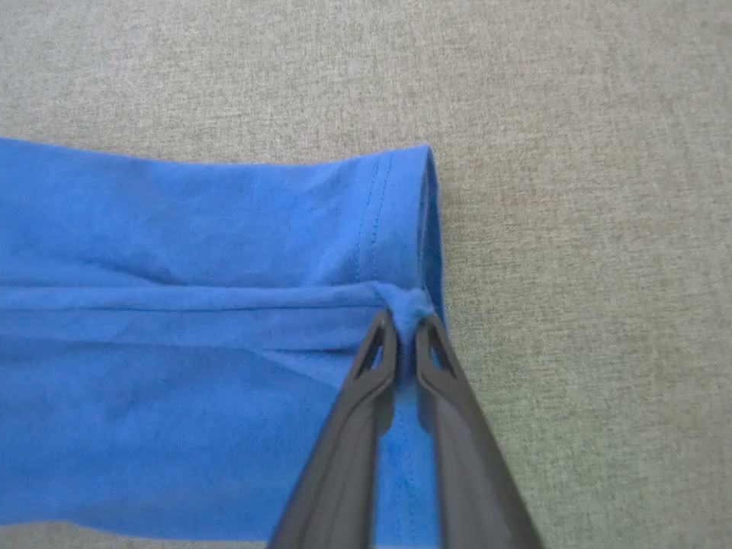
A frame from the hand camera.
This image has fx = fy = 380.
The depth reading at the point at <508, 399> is 4.7 inches.
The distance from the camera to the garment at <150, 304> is 5.2 inches.
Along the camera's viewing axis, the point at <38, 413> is 5.2 inches out.
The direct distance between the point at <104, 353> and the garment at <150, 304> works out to 1.0 inches.
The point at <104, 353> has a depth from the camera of 5.3 inches.
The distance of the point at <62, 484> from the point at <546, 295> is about 6.9 inches.
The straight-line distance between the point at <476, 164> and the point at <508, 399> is 3.4 inches.
